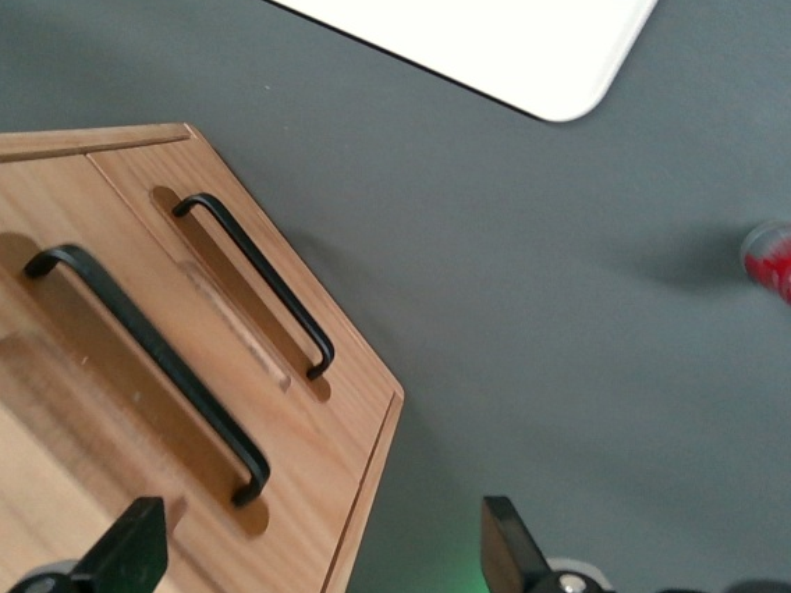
jaw tip to the thin black bar handle @ (84, 265) distance (m): 0.18
